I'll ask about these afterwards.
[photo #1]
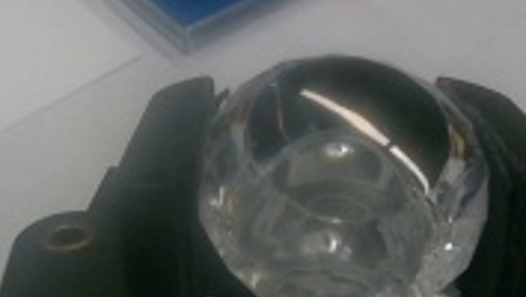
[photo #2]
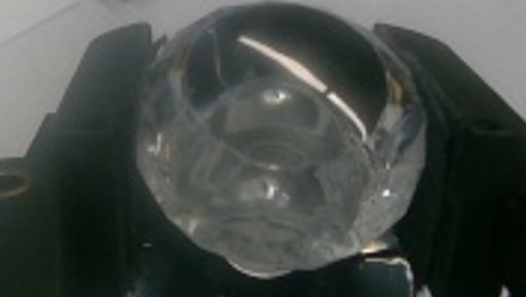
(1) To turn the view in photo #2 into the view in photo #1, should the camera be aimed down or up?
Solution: up
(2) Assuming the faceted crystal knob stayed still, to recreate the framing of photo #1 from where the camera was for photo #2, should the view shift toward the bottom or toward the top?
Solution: toward the top
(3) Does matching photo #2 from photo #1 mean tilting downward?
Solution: yes
